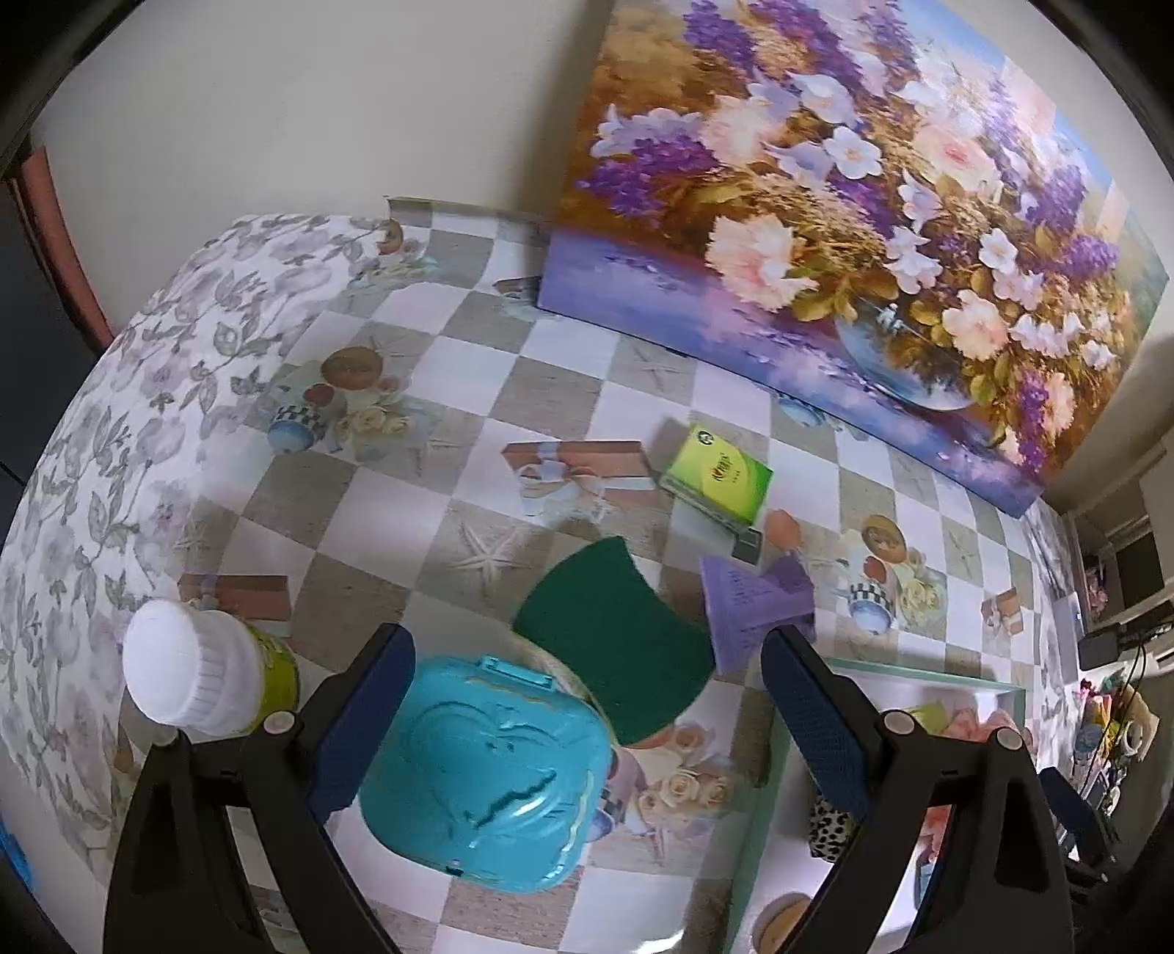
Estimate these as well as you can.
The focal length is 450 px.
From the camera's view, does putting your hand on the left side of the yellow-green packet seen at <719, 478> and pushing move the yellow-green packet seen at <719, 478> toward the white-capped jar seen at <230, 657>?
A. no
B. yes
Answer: A
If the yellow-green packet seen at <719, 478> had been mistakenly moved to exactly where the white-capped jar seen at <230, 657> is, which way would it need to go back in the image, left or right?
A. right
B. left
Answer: A
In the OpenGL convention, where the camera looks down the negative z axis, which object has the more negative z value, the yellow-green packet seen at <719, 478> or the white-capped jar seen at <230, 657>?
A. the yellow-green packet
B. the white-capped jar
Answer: A
